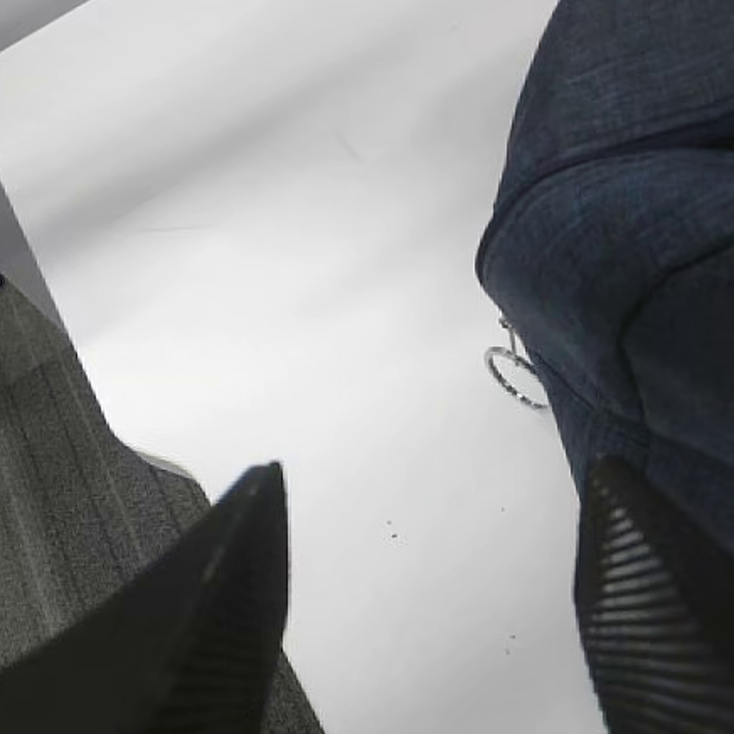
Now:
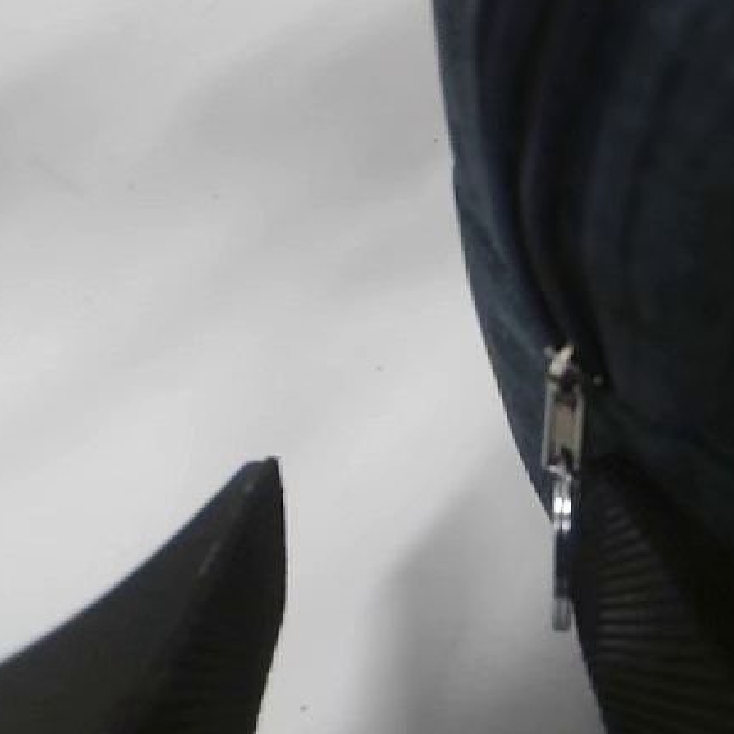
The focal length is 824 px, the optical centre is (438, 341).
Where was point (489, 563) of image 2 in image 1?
[525, 425]
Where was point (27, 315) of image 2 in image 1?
[313, 243]
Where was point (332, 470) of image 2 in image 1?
[459, 363]
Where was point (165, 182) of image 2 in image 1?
[400, 168]
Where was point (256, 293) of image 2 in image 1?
[439, 253]
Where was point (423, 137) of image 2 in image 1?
hidden
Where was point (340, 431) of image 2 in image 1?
[468, 343]
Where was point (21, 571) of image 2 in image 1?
[300, 383]
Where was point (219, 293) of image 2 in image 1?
[419, 249]
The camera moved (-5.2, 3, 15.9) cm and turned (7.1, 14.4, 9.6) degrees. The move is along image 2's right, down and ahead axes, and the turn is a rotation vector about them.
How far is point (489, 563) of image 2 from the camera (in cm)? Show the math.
In image 1: (525, 425)
Lens distortion: small
Corrected for the turn = (525, 425) rotated by (-7.1, -14.4, -9.6) degrees = (339, 532)
Shift in x = 339 - 489 = -150 px
Pixels from centre = 339 - 438 = -99 px
Depth = (focal length × move right - pixels from centre × move ahead) / shift = (824 × (-5.2) - (-99) × 15.9) / (-150) = (-4284.8 - (-1574.1)) / (-150) = -2710.7 / (-150) = 18.1 cm
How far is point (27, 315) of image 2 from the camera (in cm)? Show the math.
In image 1: (313, 243)
Lens distortion: small
Corrected for the turn = (313, 243) rotated by (-7.1, -14.4, -9.6) degrees = (83, 384)
Shift in y = 384 - 315 = 69 px
Pixels from centre = 384 - 341 = 43 px
Depth = (focal length × move down - pixels from centre × move ahead) / shift = (824 × 3 - 43 × 15.9) / 69 = (2472 - 683.7) / 69 = 1788.3 / 69 = 25.9 cm
